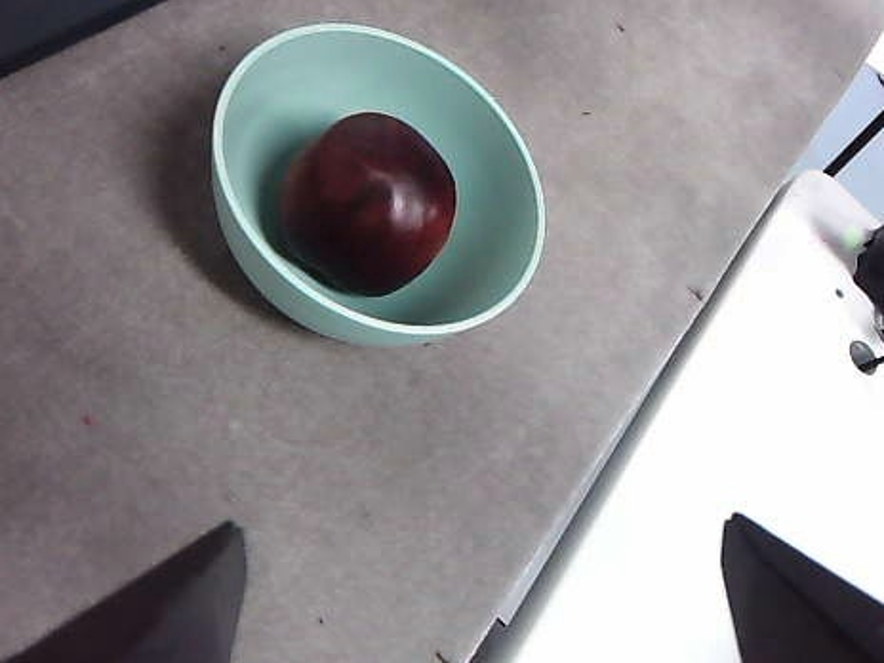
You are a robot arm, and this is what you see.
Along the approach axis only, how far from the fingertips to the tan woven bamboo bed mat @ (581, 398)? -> This photo doesn't show any tan woven bamboo bed mat.
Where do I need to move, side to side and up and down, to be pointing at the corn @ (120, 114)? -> I don't see any corn in this image.
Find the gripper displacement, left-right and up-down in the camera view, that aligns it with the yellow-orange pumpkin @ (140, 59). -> I'd need a view that shows the yellow-orange pumpkin, and this one doesn't.
Where in the image do you see the plum, and how far from the camera (in cm)? -> (370, 199), 28.7 cm
